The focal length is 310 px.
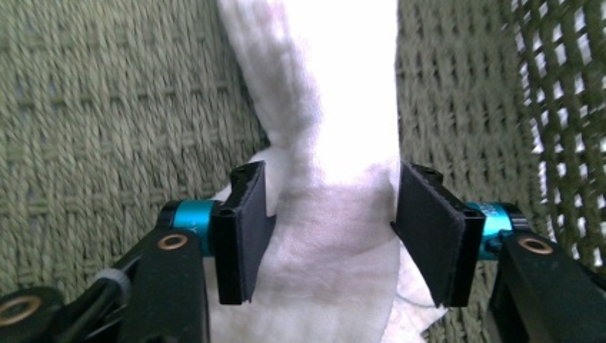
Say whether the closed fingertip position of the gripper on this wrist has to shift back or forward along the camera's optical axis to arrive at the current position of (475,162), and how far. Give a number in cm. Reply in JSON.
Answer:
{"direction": "forward", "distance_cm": 3.9}

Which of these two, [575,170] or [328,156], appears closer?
[328,156]

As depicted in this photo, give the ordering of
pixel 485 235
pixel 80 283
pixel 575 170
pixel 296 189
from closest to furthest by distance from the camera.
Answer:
pixel 485 235 < pixel 296 189 < pixel 80 283 < pixel 575 170

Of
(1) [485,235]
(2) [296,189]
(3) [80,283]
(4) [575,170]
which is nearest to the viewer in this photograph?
(1) [485,235]

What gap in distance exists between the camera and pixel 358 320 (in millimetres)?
97

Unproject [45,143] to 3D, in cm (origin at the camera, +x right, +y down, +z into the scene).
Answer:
(-10.0, -1.1, 11.9)

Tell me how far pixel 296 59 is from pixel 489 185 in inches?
4.68

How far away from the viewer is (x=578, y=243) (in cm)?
14.5

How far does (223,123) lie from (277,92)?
3.7 centimetres

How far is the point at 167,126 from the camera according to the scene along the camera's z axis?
4.98 inches

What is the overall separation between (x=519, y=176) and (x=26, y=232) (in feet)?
0.722

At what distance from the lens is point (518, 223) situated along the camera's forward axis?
7.8 centimetres

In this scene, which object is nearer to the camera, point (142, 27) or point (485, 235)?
point (485, 235)

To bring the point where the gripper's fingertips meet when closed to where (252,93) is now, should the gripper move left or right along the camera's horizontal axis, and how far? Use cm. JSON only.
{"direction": "left", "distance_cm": 3.1}

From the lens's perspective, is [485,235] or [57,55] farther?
[57,55]

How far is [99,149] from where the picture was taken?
0.121m

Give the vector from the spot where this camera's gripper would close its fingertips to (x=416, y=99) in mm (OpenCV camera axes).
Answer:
(45, -42, 35)

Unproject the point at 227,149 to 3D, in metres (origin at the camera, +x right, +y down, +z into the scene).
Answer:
(-0.032, -0.009, 0.131)

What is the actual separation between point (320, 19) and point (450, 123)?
85 millimetres

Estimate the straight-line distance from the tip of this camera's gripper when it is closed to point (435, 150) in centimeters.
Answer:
6.7

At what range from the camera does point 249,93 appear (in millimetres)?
133

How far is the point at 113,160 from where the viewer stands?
12.3 centimetres

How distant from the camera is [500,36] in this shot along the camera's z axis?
160 millimetres

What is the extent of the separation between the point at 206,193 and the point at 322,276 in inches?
2.36

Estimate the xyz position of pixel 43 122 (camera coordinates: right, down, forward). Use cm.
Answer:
(-10.0, -1.9, 11.8)

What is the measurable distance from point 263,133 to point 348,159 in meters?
0.049

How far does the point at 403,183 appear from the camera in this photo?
9.9 centimetres
